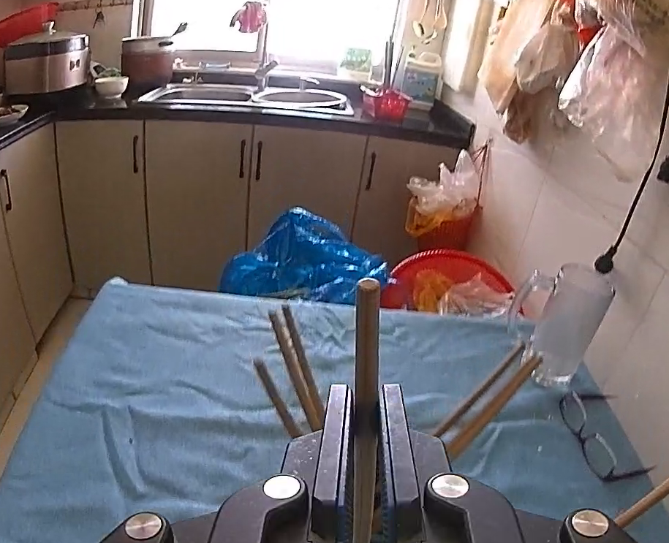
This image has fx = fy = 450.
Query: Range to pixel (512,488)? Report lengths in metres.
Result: roughly 0.393m
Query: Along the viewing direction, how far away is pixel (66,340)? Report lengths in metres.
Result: roughly 1.451m
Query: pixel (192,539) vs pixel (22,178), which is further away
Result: pixel (22,178)
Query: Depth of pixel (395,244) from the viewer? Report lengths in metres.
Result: roughly 1.588m
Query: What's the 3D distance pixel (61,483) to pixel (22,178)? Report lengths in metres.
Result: roughly 1.179m
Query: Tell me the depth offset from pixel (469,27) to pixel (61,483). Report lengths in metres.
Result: roughly -1.010m
